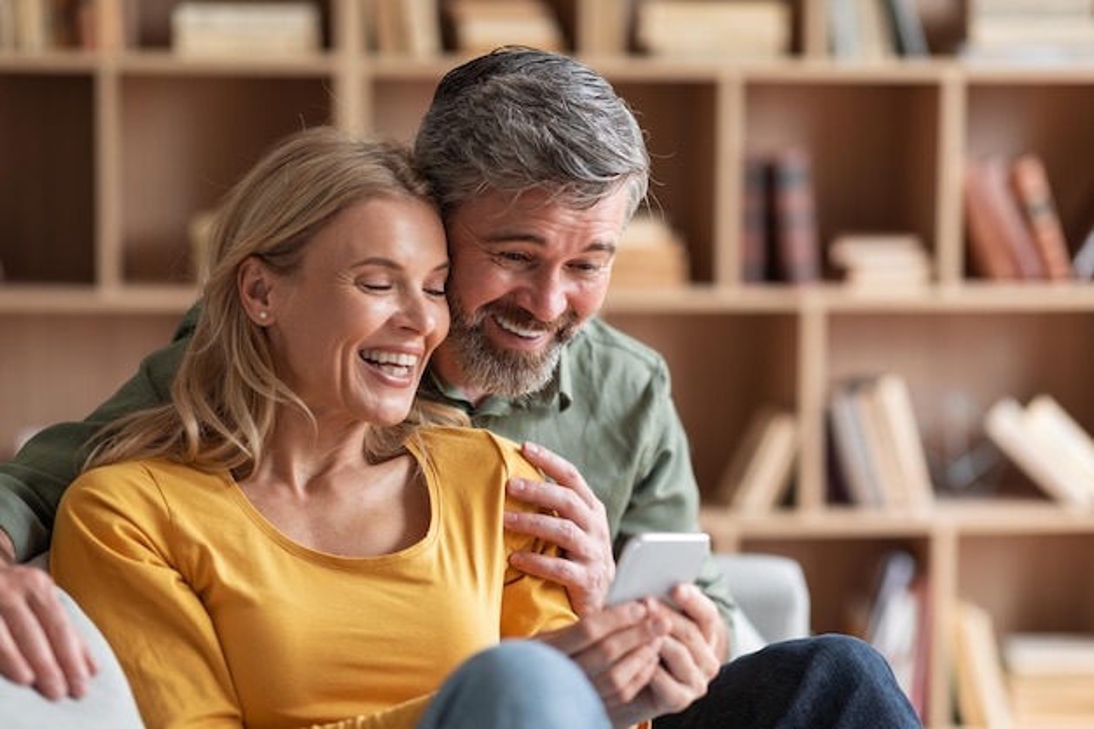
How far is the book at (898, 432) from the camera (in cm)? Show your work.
Opposite edges: (884, 375), (920, 505)
Physical size ≈ 26.9 cm
Size in pixels = √((920 - 884)² + (505 - 375)²) = 135 px
Focal length ≈ 1750 px
Distance = focal length · physical size / size in pixels = 1750 · 26.9 / 135 = 348.7 cm
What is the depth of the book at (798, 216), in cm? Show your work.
Opposite edges: (789, 150), (799, 283)
Physical size ≈ 26.8 cm
Size in pixels = √((799 - 789)² + (283 - 150)²) = 133 px
Distance = focal length · physical size / size in pixels = 1750 · 26.8 / 133 = 352.6 cm
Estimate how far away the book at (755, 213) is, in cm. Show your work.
Opposite edges: (755, 158), (755, 282)
Physical size ≈ 24.8 cm
Size in pixels = 282 - 158 = 124 px
Distance = focal length · physical size / size in pixels = 1750 · 24.8 / 124 = 350.0 cm
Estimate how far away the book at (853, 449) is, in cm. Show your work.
Opposite edges: (847, 379), (864, 505)
Physical size ≈ 25.5 cm
Size in pixels = √((864 - 847)² + (505 - 379)²) = 127 px
Distance = focal length · physical size / size in pixels = 1750 · 25.5 / 127 = 351.4 cm
